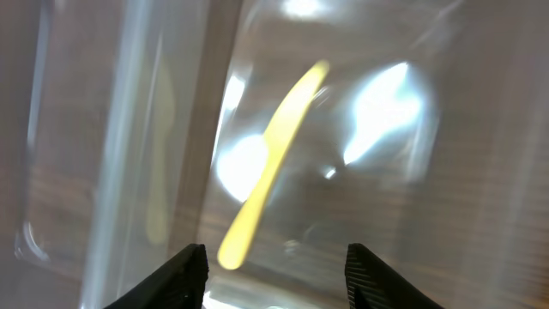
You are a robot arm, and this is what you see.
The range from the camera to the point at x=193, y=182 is 9 in.
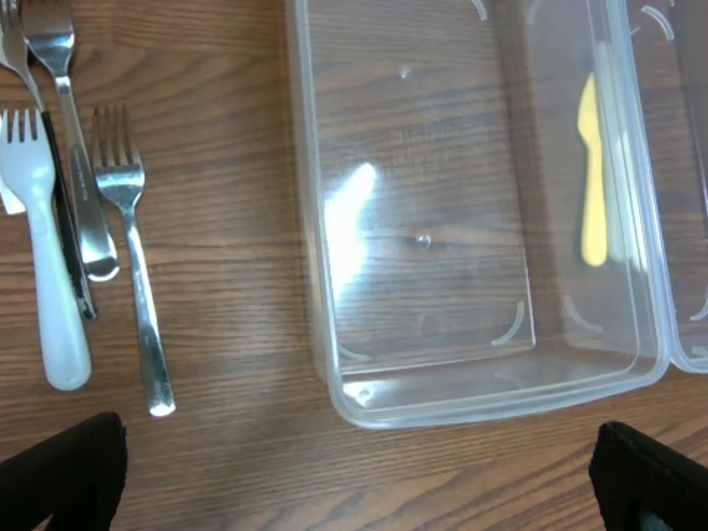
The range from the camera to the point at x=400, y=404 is 9 in.
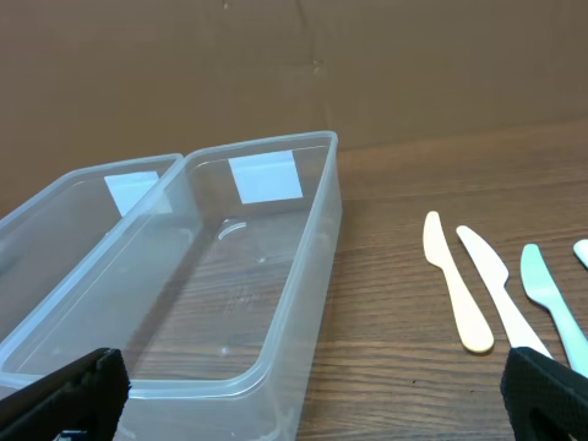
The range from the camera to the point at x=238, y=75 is 23 in.
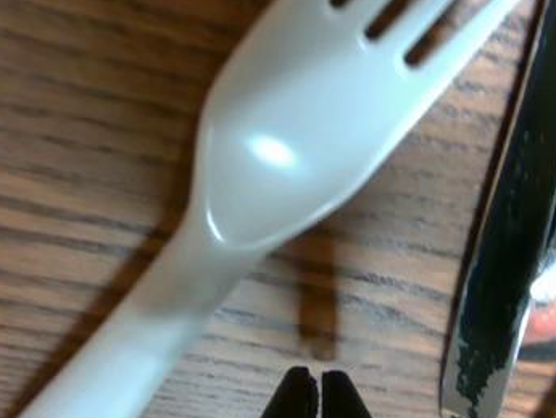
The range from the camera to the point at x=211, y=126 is 3 in.
